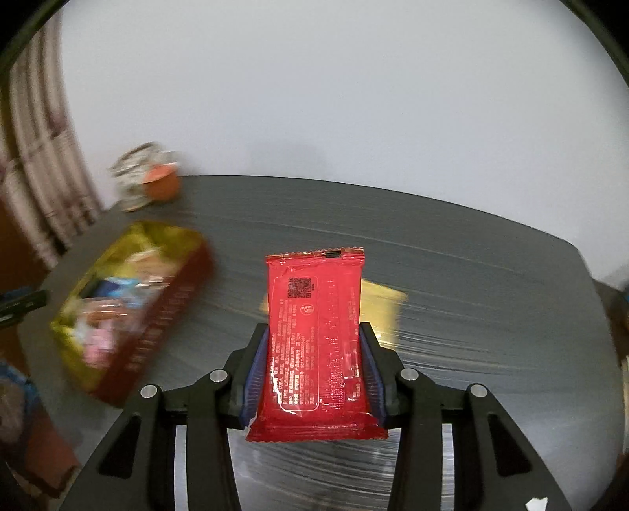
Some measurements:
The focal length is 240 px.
Prompt: Estimate how far from the lens the point at (503, 228) is.
Response: 33.6 centimeters.

Prompt: Estimate how far from the lens the point at (156, 261) is.
Response: 30.6 centimeters.

Prompt: Estimate how far from the lens the point at (356, 378) is.
Response: 9.9 centimeters.

Prompt: Estimate how far from the lens the point at (241, 227) is.
Response: 35.5 centimeters.

Prompt: Estimate how far from the lens the point at (125, 209) is.
Response: 43.6 centimeters.

Prompt: Estimate how far from the lens the point at (330, 279) is.
Response: 13.1 centimeters.

Prompt: Estimate depth: the point at (413, 136).
Response: 33.7 centimeters.

Prompt: How far is the point at (356, 378) away from the point at (503, 228)?
Response: 41.9 centimeters.

